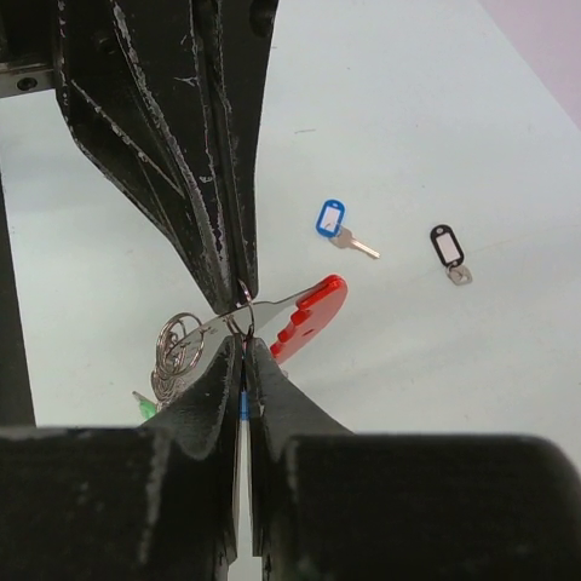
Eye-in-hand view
Would the silver key at (343, 241) be too far away for the gripper fingertips to reach if they can move at most 20 cm in a straight line?
yes
Quick check: is the blue-tagged key at (332, 214) left or right of the hand in the frame?
right
